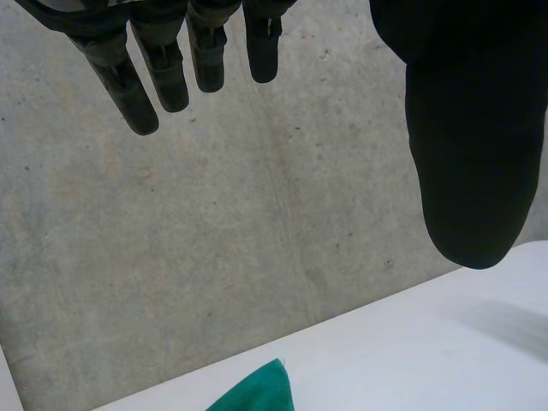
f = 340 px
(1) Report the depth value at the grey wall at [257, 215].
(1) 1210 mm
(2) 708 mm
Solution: 2
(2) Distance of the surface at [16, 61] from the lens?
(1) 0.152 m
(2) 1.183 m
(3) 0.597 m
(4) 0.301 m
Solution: 3
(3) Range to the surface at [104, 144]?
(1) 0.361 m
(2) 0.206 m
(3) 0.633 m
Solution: 3
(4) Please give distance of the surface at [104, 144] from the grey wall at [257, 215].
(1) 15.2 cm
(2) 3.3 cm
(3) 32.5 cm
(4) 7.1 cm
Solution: 3
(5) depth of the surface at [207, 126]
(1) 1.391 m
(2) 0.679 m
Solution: 2
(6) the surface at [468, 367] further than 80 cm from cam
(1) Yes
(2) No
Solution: 2
